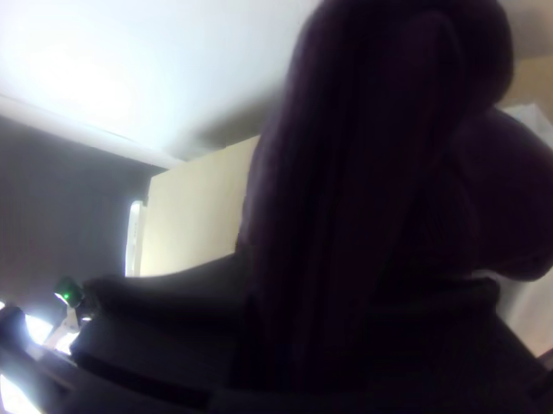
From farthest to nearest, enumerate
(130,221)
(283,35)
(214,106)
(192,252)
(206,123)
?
1. (130,221)
2. (206,123)
3. (214,106)
4. (192,252)
5. (283,35)

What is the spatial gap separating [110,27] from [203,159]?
38.6cm

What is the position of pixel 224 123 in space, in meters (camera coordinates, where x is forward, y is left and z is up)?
(0.862, 0.182, 0.284)

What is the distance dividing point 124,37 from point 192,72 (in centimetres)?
20.1

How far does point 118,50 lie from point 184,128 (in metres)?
0.506

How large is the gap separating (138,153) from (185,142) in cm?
64.2

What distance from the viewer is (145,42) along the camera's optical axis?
0.443 meters

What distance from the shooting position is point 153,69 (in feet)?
1.823

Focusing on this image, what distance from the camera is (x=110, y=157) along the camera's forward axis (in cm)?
165.2

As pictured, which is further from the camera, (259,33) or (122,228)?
(122,228)

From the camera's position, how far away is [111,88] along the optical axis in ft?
2.195

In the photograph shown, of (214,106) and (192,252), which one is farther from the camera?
(214,106)

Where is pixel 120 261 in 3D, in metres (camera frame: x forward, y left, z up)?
(1.609, 1.107, -0.416)

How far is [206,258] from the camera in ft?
1.657

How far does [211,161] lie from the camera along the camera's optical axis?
1.832ft

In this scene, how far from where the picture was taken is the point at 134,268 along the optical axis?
943 mm

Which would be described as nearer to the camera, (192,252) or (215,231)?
(215,231)

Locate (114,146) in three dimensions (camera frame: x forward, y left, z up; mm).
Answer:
(1471, 1082, 359)

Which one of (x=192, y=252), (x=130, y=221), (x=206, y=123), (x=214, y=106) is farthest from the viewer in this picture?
(x=130, y=221)

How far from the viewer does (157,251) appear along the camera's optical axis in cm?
76.9

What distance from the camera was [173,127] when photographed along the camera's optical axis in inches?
38.16

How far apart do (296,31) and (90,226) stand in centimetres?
181.8

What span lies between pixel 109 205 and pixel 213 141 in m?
1.132
